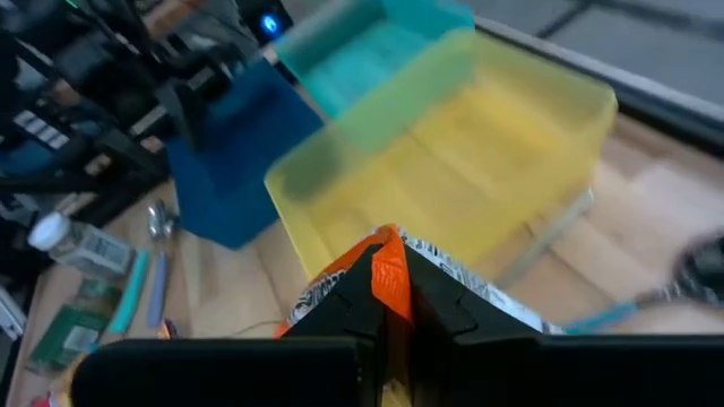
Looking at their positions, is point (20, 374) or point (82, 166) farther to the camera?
point (20, 374)

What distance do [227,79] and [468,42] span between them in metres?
0.262

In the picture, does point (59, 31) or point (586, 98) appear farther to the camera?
point (59, 31)

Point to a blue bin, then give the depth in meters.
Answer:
[243,148], 0.542 meters

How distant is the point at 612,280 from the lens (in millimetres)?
246

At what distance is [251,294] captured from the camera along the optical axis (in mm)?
380

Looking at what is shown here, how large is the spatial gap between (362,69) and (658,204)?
385 millimetres

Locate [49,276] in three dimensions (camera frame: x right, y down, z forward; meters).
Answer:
(-0.497, 0.120, 0.583)

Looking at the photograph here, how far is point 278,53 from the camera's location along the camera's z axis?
542 mm

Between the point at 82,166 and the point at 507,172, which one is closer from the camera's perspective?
the point at 507,172

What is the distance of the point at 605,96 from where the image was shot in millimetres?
251

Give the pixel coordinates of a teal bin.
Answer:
(368, 46)

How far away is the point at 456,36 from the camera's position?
364 millimetres

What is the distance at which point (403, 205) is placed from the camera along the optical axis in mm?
362

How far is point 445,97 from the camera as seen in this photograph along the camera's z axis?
0.404m

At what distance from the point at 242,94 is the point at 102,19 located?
0.195 m

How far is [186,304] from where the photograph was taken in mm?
413

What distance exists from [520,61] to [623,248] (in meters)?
0.172

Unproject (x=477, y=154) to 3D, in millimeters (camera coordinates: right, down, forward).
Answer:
(114, -46, 358)
